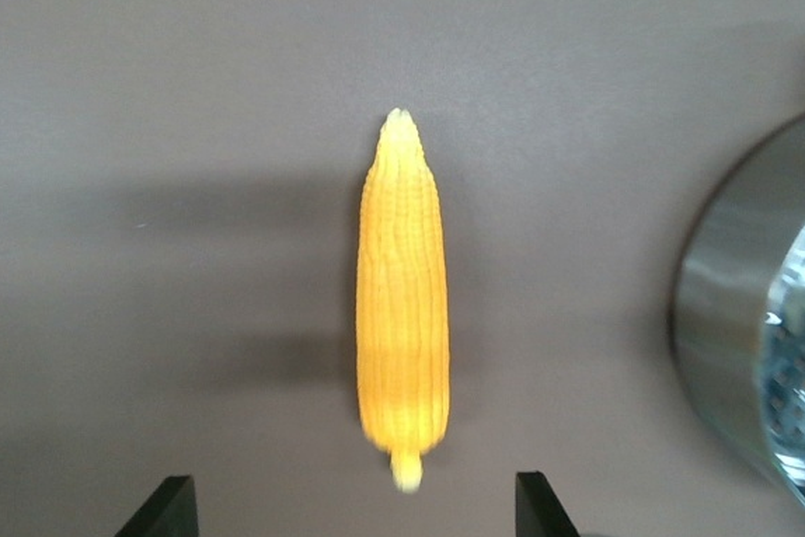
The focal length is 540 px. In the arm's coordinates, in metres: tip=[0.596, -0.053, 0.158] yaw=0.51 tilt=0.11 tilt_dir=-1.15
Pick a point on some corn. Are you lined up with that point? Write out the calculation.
Corn: pixel (400, 285)
Going straight down, the gripper lands at: (371, 351)
Offset right in the image ~ 0.015 m
Offset up in the image ~ 0.034 m
Image right, in the arm's axes = (cos(yaw), sin(yaw)) = (cos(0.51), sin(0.51)) = (0.873, 0.488)
Image up, in the arm's axes = (-sin(yaw), cos(yaw)) = (-0.488, 0.873)
Move = offset right * image right + offset up * image up = 0.015 * (0.873, 0.488) + 0.034 * (-0.488, 0.873) = (-0.003, 0.037) m
New position = tip + move = (0.596, -0.053) + (-0.003, 0.037) = (0.593, -0.016) m
Distance to move = sqrt((-0.003)**2 + 0.037**2) = 0.037 m
Lined up (within 0.02 m)? 0.037 >= 0.02, so no
